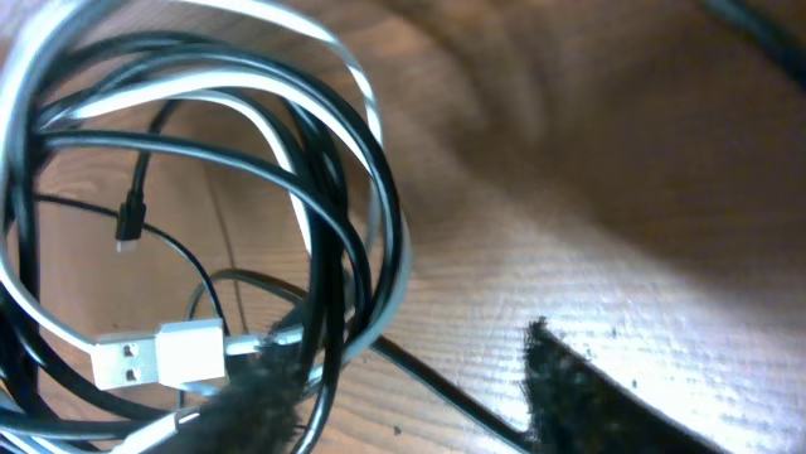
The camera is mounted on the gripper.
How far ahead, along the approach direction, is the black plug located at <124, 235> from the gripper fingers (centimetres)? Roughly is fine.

Something like 8 centimetres.

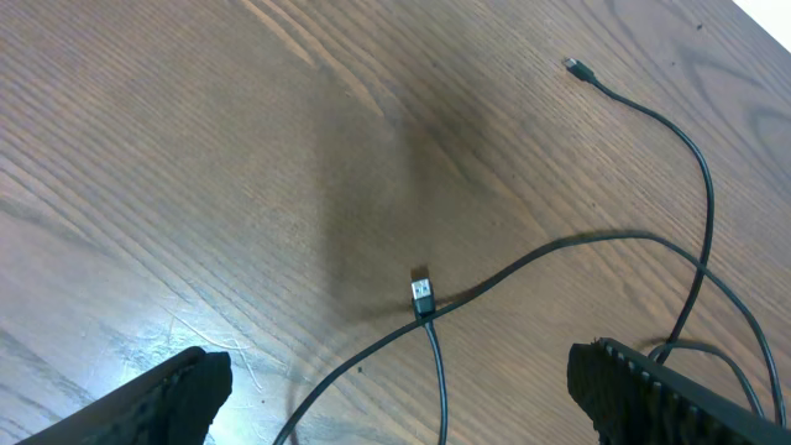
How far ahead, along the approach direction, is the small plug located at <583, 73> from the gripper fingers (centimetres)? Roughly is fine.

Something like 30 centimetres.

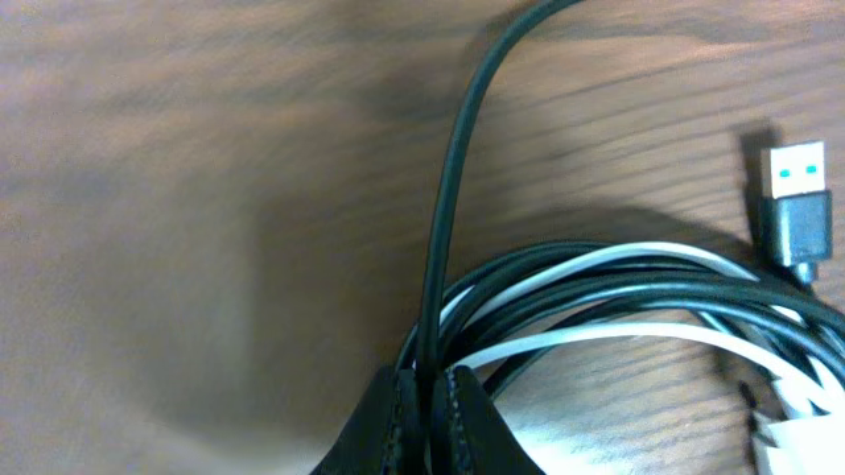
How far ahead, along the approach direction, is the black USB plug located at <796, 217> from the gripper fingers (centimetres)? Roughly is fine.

Something like 3 centimetres.

